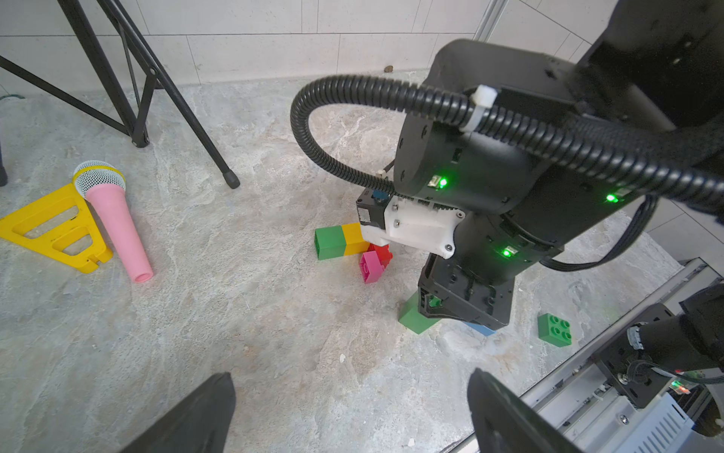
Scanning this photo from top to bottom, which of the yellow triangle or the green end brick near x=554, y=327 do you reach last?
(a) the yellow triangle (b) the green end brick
b
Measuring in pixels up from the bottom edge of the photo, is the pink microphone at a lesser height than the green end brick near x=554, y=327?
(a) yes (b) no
b
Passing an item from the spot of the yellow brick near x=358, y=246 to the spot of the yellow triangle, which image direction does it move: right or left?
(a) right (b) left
b
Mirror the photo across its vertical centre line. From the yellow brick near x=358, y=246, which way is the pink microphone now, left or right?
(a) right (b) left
a
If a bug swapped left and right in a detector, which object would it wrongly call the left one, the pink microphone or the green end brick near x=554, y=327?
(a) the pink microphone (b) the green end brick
b
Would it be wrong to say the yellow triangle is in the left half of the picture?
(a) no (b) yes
a
